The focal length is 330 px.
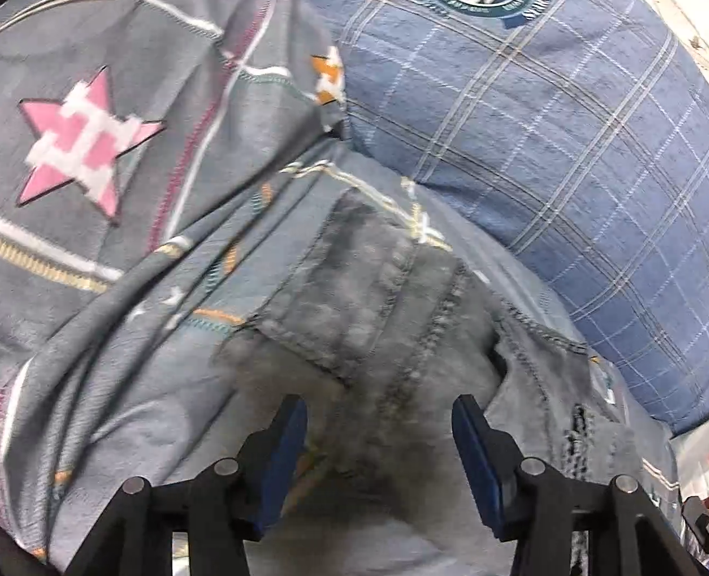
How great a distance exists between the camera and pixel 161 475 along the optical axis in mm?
121

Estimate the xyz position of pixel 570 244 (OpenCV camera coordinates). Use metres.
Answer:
(0.272, -0.061, 0.360)

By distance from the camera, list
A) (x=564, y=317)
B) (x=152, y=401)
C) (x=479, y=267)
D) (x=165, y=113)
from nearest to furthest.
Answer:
(x=152, y=401)
(x=165, y=113)
(x=479, y=267)
(x=564, y=317)

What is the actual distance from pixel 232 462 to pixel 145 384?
10.4 cm

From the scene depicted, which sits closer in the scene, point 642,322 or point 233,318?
point 233,318

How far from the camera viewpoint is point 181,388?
0.15 m

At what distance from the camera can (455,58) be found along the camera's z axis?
295 millimetres

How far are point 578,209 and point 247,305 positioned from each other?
0.38 meters

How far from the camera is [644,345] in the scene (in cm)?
38.5

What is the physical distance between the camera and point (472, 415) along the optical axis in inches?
3.66

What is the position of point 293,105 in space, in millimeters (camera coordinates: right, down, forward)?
(-55, -159, 257)

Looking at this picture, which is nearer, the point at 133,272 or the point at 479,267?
the point at 133,272

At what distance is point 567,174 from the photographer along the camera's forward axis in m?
0.32

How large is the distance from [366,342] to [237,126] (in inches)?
7.40

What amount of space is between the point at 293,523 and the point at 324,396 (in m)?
0.07

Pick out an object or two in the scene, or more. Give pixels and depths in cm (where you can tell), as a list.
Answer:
- blue plaid pillow [574, 130]: 29.6 cm
- pink star [86, 140]

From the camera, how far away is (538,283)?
1.267 feet

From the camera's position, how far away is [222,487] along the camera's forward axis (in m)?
0.06
